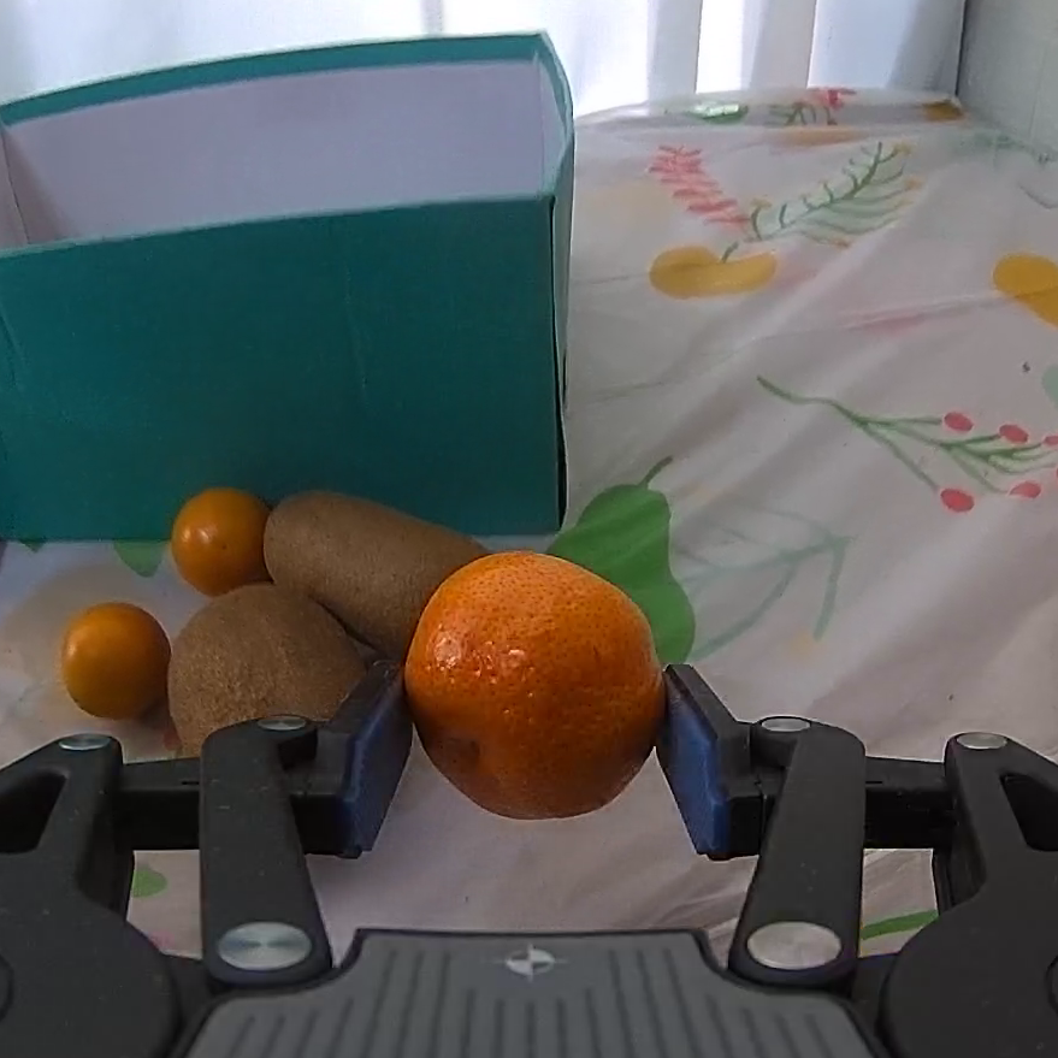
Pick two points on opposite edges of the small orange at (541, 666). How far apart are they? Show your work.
Actual size ~ 3.8 cm
Edges: (493, 812), (575, 566)
Size in pixels = sqrt((575 - 493)**2 + (812 - 566)**2) = 259 px
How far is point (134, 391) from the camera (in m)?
0.241
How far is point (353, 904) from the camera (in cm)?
18.5
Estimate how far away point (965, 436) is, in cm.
30.9
